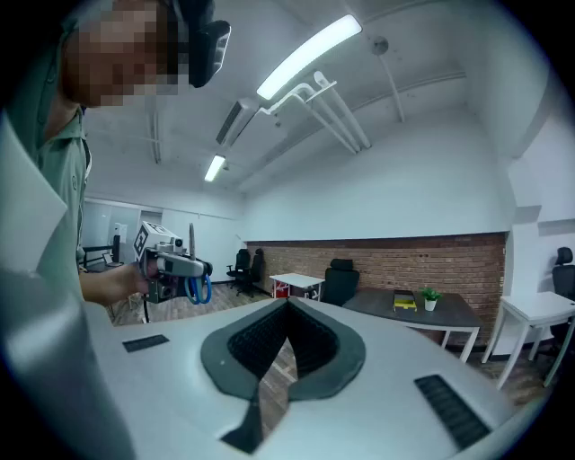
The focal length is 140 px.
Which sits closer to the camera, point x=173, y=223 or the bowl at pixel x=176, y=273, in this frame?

I don't see a bowl.

